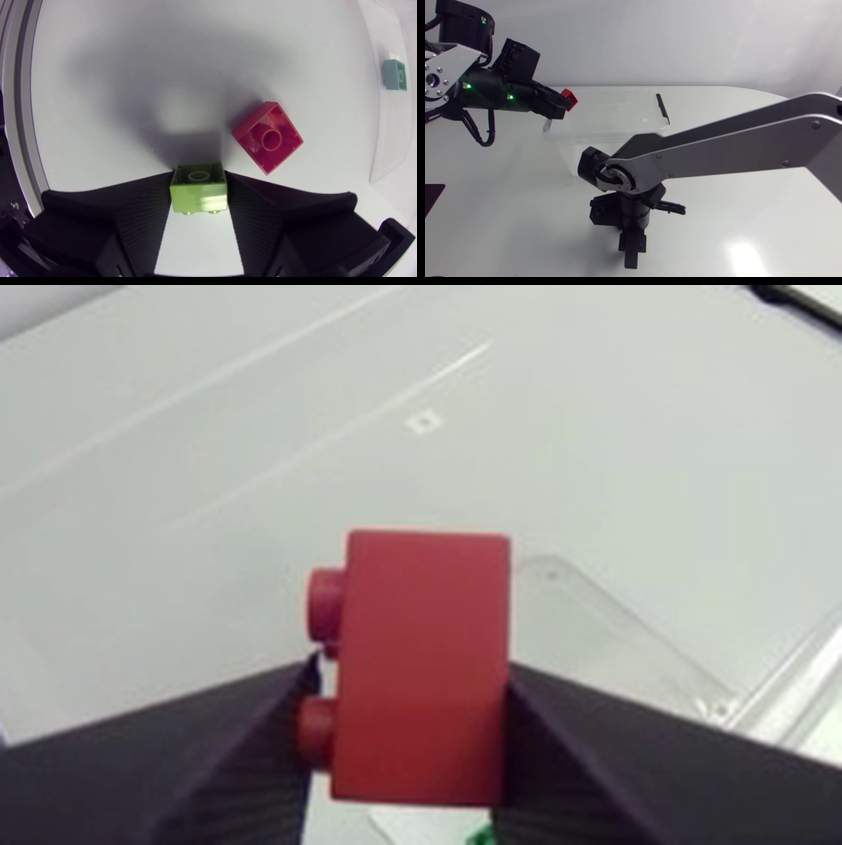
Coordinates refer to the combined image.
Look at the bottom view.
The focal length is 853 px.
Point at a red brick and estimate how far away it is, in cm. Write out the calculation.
Position in the image: (426, 648)
Edge pixels: (398, 807), (412, 533)
Apparent size = √((412 - 398)² + (807 - 533)²) = 274 px
True size ≈ 3.4 cm
Distance from the camera = focal length · true size / apparent size = 853 · 3.4 / 274 = 10.6 cm
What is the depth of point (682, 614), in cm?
39.1
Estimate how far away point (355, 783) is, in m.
0.095
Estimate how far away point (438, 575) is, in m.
0.104
